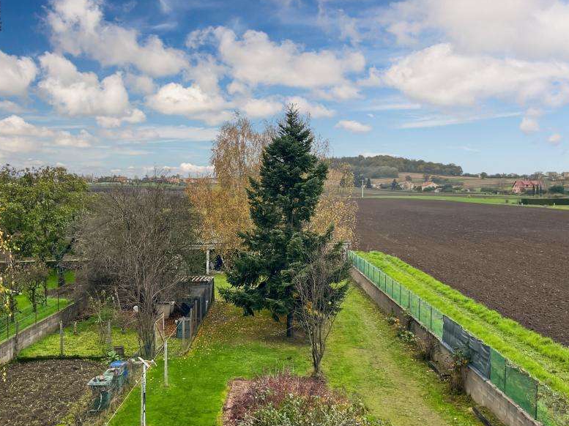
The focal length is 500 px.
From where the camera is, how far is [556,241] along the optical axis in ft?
176

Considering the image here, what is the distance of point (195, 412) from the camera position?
1543cm

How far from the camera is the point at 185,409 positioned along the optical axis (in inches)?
615

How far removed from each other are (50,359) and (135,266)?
18.7 ft

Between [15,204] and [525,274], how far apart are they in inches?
1352

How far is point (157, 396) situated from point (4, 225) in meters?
18.7

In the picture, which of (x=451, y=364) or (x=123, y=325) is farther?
(x=123, y=325)

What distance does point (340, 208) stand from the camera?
38.7 m

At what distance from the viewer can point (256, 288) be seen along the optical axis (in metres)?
23.5

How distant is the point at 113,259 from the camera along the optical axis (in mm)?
23295

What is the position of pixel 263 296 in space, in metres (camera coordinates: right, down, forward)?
(-0.96, 3.90, 23.21)

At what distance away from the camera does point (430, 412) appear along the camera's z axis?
15.6 metres

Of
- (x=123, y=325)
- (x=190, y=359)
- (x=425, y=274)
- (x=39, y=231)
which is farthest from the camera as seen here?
(x=425, y=274)

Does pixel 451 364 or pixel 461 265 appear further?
pixel 461 265

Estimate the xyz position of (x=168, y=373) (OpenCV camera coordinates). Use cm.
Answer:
(-441, 608, 1853)

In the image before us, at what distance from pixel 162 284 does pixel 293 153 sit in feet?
29.6

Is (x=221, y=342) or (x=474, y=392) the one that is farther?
(x=221, y=342)

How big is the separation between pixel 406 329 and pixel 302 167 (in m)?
9.13

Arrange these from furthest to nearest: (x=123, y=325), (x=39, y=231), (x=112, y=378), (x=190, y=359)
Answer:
(x=39, y=231), (x=123, y=325), (x=190, y=359), (x=112, y=378)

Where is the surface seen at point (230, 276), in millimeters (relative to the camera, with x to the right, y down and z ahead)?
(-2666, 3120, 24384)

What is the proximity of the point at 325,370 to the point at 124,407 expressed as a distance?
7.68 metres

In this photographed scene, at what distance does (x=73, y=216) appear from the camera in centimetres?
3450

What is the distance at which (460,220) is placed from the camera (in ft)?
263
